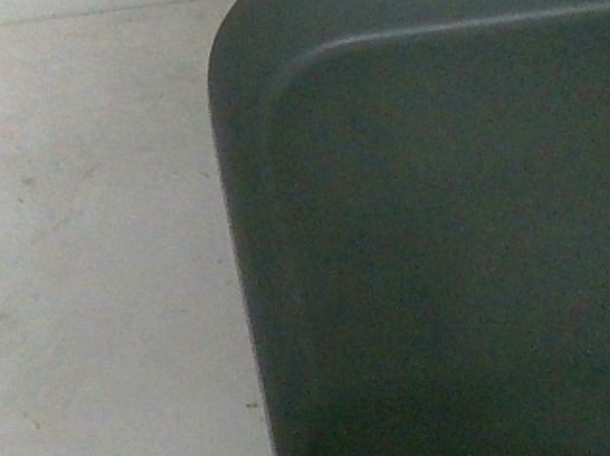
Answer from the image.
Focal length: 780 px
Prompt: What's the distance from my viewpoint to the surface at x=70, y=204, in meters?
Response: Its depth is about 0.229 m.

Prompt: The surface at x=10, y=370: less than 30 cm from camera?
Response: yep

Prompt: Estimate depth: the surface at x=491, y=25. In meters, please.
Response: Looks like 0.158 m.

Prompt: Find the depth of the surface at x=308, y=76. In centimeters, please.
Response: 15.0 cm, roughly.

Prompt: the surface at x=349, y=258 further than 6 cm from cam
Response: yep

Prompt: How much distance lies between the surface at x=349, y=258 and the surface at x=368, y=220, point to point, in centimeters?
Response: Roughly 0.9 cm.

